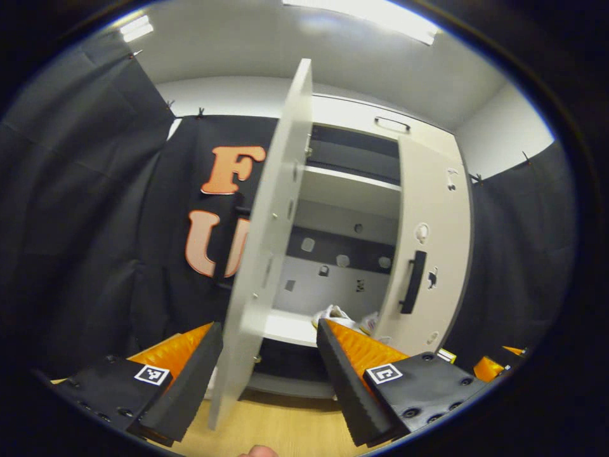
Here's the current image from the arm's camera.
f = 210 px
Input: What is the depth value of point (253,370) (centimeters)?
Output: That's 42.0 cm.
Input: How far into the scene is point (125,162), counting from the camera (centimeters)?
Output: The camera is 54.9 cm from point (125,162).
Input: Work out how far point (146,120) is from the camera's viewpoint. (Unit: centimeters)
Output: Maybe 60.3 cm.
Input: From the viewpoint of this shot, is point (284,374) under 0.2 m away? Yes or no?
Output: No
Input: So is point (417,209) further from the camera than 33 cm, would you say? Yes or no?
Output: Yes
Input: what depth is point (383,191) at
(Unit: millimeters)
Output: Somewhere near 497 mm.
